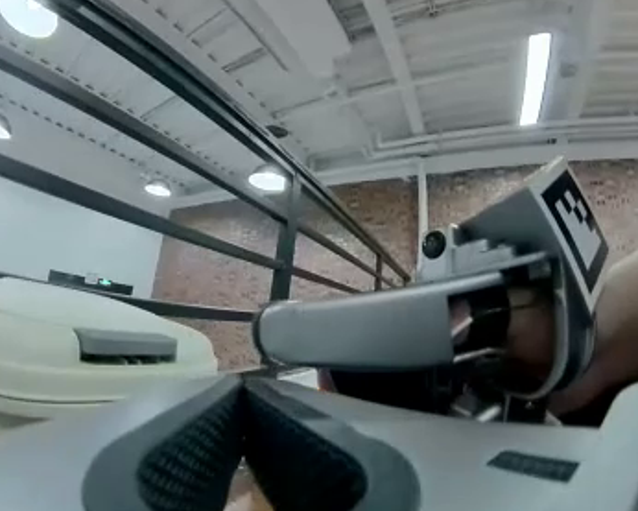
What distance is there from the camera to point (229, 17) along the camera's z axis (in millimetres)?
2343

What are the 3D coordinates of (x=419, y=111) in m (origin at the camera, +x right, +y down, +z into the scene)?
(1.414, -1.874, 3.508)

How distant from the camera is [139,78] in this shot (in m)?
2.978

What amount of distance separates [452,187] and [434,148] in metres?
0.653

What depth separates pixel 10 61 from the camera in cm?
21.5

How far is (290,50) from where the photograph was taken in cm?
267.5

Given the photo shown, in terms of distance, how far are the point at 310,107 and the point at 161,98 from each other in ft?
7.667

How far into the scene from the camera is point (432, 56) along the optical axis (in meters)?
2.754

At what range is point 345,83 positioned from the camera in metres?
3.305

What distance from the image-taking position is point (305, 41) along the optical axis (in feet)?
7.821

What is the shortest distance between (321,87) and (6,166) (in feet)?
12.474

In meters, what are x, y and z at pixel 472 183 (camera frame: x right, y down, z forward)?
(2.388, -1.048, 4.135)

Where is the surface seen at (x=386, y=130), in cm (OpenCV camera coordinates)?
(110.4, -191.2, 416.9)

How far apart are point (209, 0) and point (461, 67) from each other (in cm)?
294.6

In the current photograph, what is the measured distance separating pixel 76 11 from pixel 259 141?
2.108 ft

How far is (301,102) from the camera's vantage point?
374.9cm

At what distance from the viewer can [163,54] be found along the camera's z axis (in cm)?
49.7

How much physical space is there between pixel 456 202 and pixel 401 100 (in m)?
1.701
